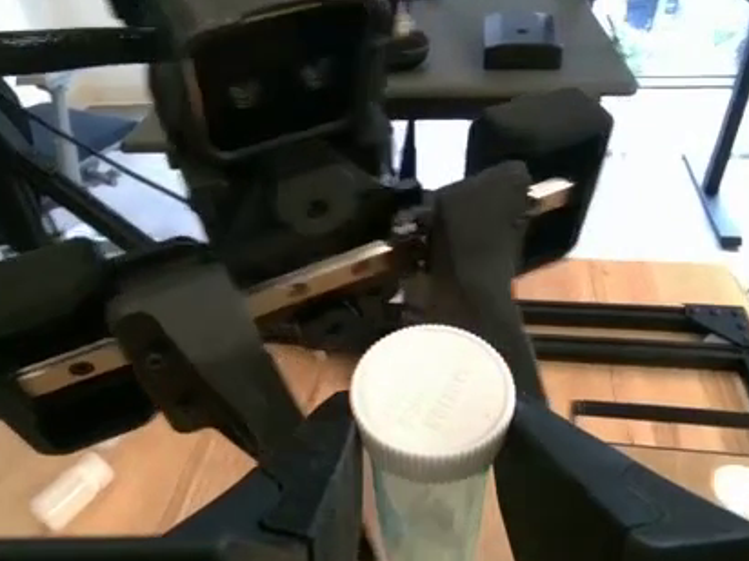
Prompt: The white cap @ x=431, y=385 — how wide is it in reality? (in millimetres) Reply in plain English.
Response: Somewhere near 25 mm.

